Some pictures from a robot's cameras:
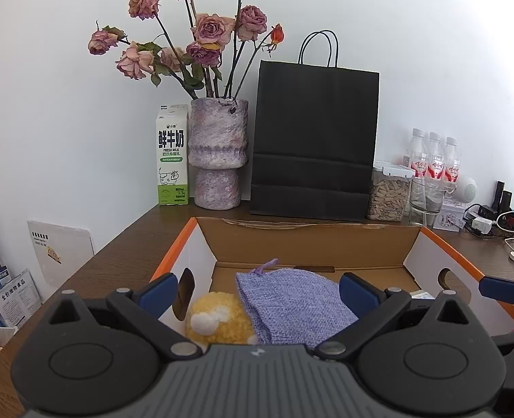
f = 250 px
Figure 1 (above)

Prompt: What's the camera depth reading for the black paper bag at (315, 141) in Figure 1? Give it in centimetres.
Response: 49.6 centimeters

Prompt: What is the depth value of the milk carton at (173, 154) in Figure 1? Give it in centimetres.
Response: 54.2 centimeters

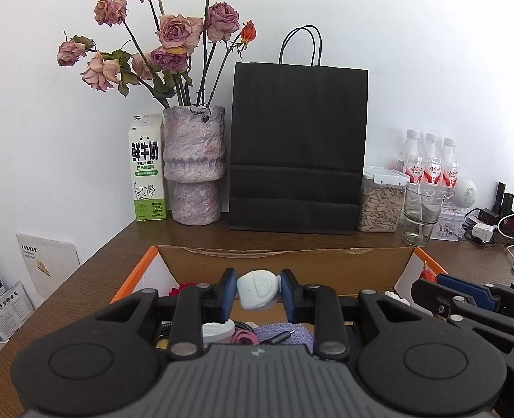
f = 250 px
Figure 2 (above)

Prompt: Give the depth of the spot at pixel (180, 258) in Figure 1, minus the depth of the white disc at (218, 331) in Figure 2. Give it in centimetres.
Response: 8.3 centimeters

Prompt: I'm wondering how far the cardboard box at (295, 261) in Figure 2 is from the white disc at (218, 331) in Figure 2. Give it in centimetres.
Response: 14.6 centimeters

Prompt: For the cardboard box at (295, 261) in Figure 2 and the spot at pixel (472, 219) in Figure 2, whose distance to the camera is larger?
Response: the spot at pixel (472, 219) in Figure 2

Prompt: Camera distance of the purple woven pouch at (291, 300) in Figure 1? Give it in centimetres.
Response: 18.1 centimeters

